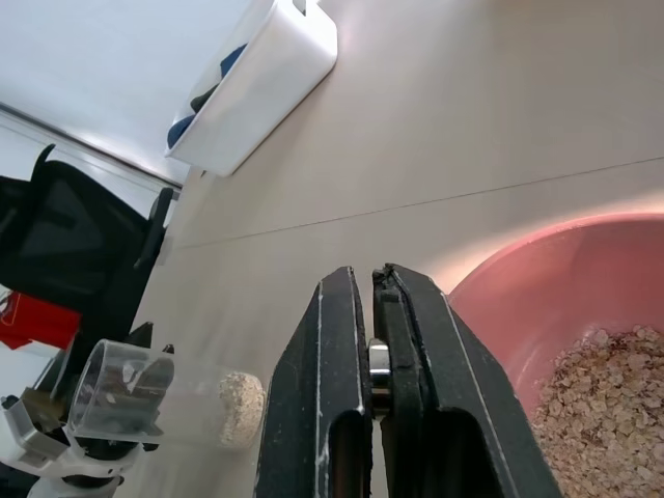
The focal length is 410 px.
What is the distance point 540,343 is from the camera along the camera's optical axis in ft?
0.531

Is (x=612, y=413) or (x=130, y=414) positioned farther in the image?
(x=130, y=414)

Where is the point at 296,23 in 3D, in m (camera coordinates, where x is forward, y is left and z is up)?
(0.410, 0.029, 0.227)

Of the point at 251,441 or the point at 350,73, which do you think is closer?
the point at 251,441

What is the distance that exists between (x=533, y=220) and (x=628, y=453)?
0.102m

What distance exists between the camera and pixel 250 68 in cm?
43.7

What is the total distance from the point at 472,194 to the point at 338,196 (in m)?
0.129

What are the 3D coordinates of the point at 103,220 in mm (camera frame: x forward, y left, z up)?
(1159, 630, 82)

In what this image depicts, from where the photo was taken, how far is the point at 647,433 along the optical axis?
5.24 inches

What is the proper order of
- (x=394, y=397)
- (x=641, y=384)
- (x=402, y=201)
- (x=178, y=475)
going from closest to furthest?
(x=394, y=397) < (x=641, y=384) < (x=402, y=201) < (x=178, y=475)

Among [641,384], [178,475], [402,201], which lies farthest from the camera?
[178,475]

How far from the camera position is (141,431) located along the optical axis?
0.288 m

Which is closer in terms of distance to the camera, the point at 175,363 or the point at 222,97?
the point at 175,363

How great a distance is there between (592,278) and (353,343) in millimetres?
121

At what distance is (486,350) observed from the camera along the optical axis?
2.61 inches

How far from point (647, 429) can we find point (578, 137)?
5.05 inches

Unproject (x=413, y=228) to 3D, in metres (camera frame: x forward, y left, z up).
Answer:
(0.256, -0.055, 0.013)

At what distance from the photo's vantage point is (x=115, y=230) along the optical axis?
1.172 meters

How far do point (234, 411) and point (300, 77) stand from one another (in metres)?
0.346

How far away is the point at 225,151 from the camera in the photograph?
531mm

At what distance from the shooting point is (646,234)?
0.128m

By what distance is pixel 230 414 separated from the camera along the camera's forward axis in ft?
1.058

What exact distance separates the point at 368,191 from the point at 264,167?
21.8 cm
